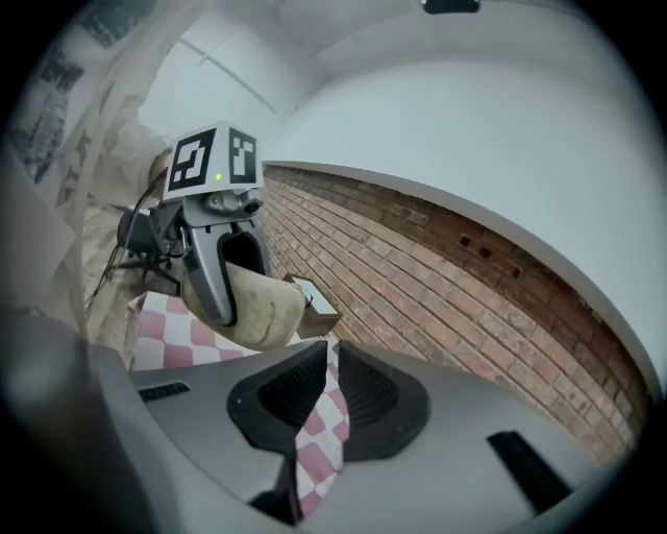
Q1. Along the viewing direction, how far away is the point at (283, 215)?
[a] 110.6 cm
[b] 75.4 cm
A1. [a] 110.6 cm

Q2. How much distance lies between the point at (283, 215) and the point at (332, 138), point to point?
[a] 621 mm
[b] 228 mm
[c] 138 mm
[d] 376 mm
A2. [a] 621 mm

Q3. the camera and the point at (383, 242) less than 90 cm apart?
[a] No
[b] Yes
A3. [b] Yes

